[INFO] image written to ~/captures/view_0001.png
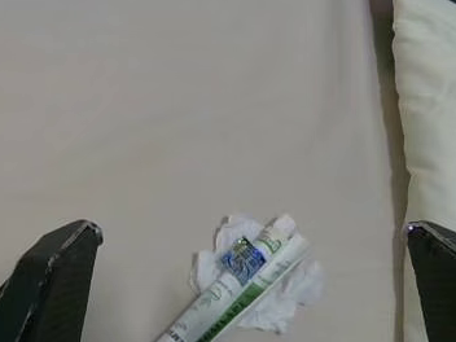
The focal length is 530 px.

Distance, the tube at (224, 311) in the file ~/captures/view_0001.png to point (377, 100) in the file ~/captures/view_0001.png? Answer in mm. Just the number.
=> 215
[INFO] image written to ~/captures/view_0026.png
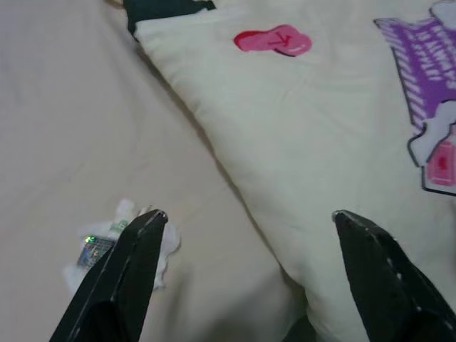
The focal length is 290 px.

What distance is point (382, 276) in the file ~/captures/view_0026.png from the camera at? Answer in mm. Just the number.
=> 77
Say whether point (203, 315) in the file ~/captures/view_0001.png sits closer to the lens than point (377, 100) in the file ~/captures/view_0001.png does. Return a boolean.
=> True
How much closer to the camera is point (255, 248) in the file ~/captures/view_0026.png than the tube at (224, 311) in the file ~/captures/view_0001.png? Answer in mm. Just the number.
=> 109
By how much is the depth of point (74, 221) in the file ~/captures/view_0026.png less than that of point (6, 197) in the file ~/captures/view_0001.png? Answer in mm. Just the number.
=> 92
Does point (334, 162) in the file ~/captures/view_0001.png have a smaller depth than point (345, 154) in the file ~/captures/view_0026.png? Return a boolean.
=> False
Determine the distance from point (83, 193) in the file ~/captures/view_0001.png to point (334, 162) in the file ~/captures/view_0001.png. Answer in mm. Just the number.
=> 186
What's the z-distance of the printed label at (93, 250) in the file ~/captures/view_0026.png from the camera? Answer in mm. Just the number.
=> 226
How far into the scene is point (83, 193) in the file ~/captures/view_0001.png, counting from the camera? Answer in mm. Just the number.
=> 348
